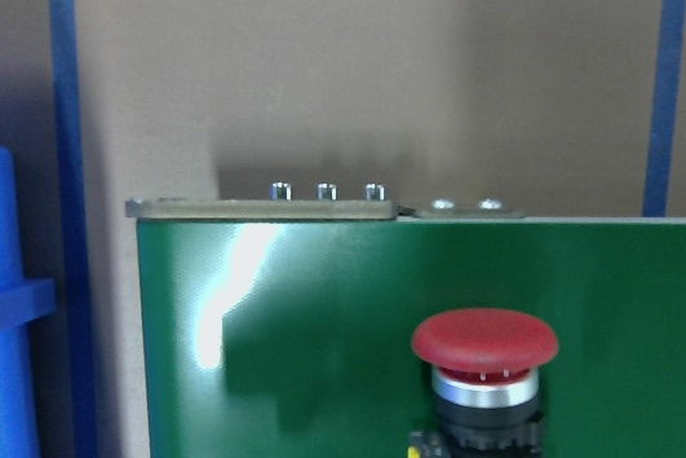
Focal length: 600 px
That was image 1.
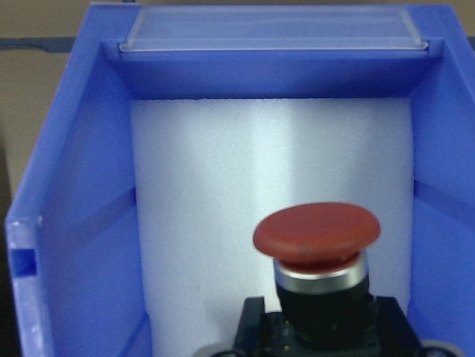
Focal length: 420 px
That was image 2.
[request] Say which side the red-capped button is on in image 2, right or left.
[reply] right
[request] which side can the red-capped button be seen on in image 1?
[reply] right
